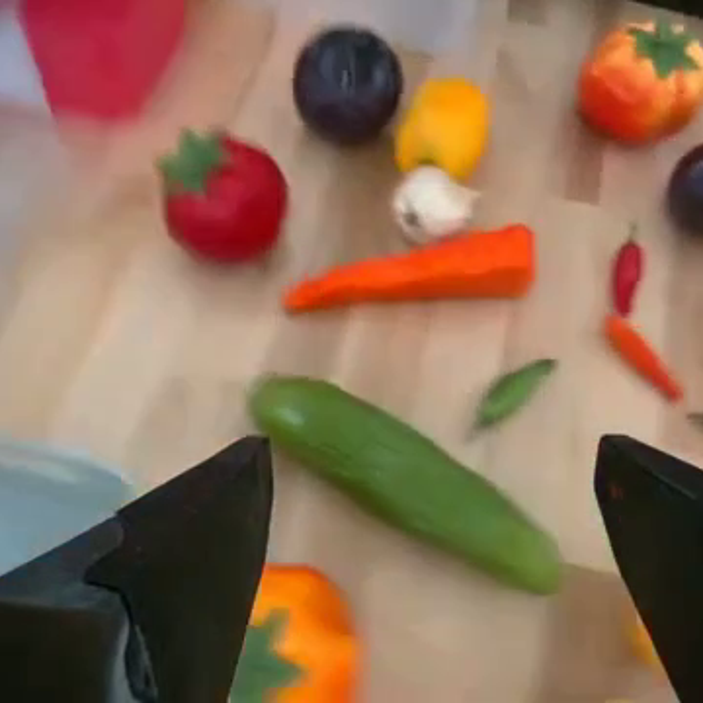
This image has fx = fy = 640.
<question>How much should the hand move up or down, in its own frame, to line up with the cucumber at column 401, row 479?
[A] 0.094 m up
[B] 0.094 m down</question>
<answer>B</answer>
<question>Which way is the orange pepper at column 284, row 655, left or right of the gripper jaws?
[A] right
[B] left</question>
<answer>B</answer>
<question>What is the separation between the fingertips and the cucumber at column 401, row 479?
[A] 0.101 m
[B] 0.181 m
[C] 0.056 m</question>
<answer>B</answer>
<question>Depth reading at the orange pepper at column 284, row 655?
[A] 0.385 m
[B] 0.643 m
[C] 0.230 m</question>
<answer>C</answer>
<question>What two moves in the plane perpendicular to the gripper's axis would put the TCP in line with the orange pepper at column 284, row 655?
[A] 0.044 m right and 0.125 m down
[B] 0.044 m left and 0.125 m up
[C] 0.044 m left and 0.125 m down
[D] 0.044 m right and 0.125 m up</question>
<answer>C</answer>
